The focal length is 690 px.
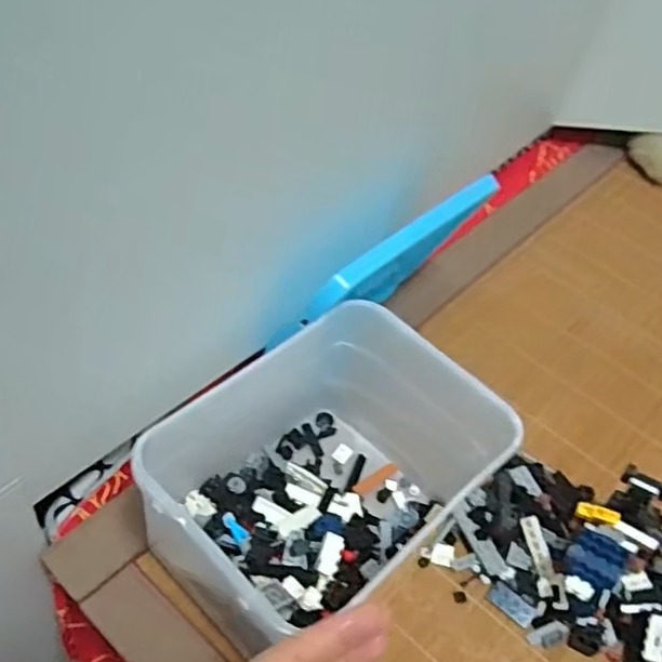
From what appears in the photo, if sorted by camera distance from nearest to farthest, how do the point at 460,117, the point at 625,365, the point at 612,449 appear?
1. the point at 612,449
2. the point at 625,365
3. the point at 460,117

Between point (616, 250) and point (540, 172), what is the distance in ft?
0.462

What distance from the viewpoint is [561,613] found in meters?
0.477

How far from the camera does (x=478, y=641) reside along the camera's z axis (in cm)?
46.2

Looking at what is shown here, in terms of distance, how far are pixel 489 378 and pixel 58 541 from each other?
38.9cm

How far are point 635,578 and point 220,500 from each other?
0.969 feet

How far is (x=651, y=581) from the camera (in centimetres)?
49.0

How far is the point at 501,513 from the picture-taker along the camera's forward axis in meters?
0.511

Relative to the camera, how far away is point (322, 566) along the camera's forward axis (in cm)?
39.4

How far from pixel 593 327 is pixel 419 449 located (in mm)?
272

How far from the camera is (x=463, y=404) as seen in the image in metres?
0.471

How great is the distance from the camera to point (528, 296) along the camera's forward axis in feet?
2.344

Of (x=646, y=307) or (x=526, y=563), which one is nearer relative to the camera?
(x=526, y=563)

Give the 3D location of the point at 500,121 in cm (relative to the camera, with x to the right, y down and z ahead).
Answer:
(18.1, -22.6, 82.1)

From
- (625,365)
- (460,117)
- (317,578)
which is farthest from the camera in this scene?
(460,117)

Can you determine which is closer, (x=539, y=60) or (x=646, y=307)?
(x=646, y=307)

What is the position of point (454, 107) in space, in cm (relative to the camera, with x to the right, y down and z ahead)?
(12.3, -22.7, 76.9)

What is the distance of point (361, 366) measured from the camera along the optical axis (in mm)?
518

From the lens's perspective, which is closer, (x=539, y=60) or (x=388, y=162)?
(x=388, y=162)

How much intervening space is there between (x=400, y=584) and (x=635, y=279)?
0.453 metres

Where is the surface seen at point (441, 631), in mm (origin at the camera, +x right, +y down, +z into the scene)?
(75, 206, 463)

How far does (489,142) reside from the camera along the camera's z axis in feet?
2.697

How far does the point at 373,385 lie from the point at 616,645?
241mm
